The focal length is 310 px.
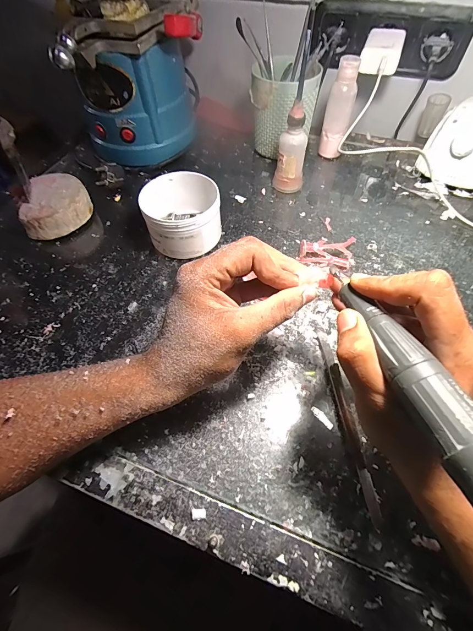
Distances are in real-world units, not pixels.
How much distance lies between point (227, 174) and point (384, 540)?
47.5 centimetres

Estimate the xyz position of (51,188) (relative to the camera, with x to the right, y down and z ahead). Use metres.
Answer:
(-0.242, -0.167, 0.401)

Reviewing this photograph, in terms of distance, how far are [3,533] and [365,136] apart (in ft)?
4.221

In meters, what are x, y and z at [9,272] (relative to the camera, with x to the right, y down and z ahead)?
(-0.277, -0.053, 0.373)

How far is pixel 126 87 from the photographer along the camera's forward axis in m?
0.400

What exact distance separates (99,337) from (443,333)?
300 mm

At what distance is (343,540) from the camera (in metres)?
0.225

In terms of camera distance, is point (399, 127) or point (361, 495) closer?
point (361, 495)

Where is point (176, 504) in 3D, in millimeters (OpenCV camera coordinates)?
(-47, 148, 239)

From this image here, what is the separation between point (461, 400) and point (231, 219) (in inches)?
13.52

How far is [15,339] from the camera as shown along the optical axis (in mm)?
323

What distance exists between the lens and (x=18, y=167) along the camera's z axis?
0.356 meters

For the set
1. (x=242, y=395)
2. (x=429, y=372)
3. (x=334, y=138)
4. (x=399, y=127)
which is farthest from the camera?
(x=399, y=127)

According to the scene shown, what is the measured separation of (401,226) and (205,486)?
387mm

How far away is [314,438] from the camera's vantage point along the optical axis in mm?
264

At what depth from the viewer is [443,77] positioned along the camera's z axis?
0.473 m

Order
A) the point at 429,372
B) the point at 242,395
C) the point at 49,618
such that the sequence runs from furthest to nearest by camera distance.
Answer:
the point at 49,618 → the point at 242,395 → the point at 429,372

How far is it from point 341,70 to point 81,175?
0.409m

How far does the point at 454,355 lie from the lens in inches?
6.09

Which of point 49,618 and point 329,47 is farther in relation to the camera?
point 329,47

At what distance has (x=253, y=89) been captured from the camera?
1.432ft

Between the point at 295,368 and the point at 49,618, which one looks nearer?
the point at 295,368

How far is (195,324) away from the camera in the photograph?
0.203 metres
